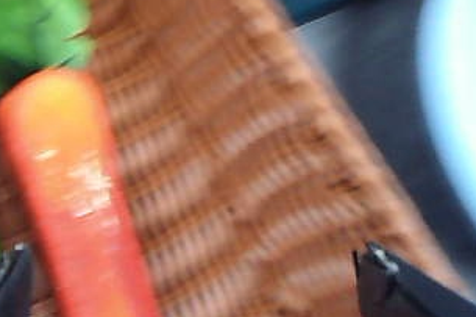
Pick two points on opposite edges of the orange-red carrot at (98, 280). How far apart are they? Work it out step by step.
True size ≈ 3.2 cm
Edge pixels: (57, 294), (146, 265)
Size in pixels = √((146 − 57)² + (294 − 265)²) = 94 px
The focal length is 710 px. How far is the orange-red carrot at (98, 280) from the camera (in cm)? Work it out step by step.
Distance from the camera = focal length × true size / size in pixels = 710 × 3.2 / 94 = 24.2 cm
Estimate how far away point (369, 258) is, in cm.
10.5
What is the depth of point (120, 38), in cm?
30.7
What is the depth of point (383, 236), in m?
0.25
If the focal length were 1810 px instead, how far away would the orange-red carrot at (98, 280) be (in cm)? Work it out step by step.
Distance from the camera = focal length × true size / size in pixels = 1810 × 3.2 / 94 = 61.6 cm
